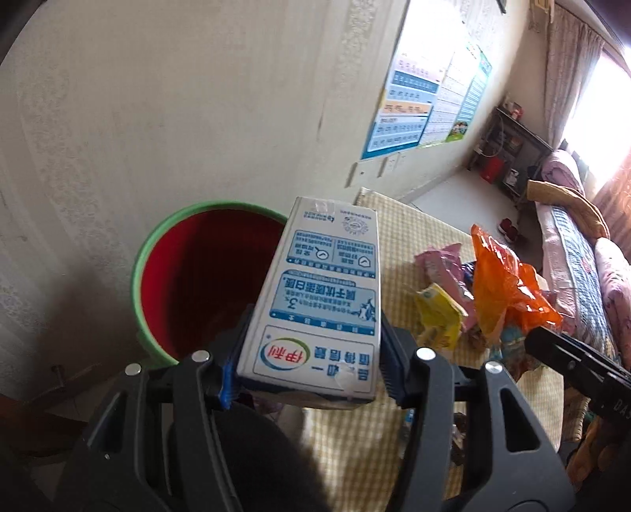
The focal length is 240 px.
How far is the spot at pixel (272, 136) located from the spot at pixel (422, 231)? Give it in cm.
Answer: 32.9
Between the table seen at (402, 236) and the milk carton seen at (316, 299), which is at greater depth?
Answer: table
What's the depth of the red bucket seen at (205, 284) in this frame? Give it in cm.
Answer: 40.1
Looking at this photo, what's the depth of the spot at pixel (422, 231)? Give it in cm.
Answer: 41.8
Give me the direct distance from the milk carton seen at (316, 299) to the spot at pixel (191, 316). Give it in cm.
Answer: 37.7
